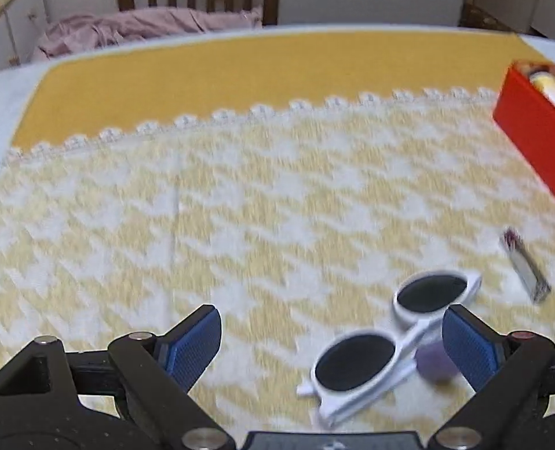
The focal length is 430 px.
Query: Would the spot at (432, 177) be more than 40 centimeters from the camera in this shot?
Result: nope
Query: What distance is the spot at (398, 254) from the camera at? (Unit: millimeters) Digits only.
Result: 275
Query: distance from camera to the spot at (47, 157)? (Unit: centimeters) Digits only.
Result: 34.8
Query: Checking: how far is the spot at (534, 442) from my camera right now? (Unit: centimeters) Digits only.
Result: 5.2
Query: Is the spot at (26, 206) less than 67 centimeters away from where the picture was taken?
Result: yep
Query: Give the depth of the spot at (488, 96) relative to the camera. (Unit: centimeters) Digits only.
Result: 41.9
